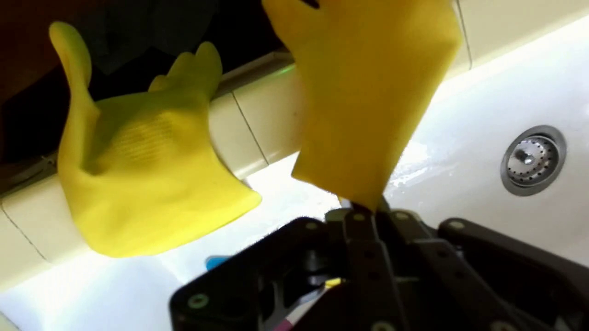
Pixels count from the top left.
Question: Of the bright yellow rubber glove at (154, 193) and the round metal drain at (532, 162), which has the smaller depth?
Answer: The bright yellow rubber glove is in front.

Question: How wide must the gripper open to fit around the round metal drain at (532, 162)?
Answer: Roughly 10.9 cm.

